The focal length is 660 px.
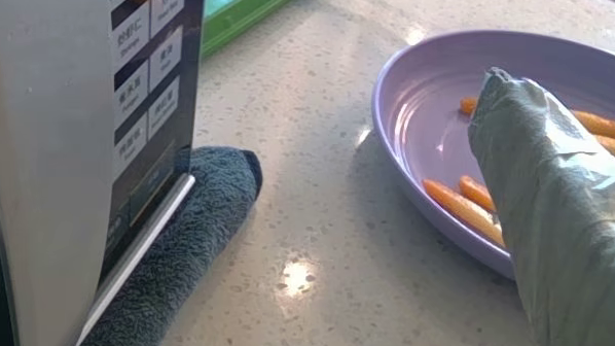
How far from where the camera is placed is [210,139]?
0.350 metres

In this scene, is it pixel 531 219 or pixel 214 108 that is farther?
pixel 214 108

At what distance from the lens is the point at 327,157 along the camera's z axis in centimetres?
35.5

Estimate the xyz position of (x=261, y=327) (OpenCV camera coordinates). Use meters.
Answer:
(-0.020, 0.062, 0.274)

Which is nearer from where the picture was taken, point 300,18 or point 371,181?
point 371,181

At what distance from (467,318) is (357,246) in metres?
0.054

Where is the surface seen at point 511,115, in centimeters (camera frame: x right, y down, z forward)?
(3.4, -1.0, 12.0)

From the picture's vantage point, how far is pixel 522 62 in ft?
1.378

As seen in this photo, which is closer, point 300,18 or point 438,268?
point 438,268

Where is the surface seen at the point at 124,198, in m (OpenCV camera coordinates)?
(-0.060, 0.008, 0.213)

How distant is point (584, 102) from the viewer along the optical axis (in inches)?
16.43

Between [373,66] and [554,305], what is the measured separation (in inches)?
13.01

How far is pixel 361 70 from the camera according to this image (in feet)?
1.369

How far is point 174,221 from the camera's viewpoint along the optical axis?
0.270 m

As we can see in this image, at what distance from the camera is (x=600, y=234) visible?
0.096 metres

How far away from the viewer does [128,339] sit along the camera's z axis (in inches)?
9.26

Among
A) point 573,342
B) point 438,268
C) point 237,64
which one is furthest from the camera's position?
point 237,64

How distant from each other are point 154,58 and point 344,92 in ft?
0.705

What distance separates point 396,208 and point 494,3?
9.51 inches

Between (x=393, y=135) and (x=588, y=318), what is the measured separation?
0.268 m

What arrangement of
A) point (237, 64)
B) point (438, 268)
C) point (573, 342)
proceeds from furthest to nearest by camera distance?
1. point (237, 64)
2. point (438, 268)
3. point (573, 342)

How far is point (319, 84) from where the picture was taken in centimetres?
39.9

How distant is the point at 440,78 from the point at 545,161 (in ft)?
0.990
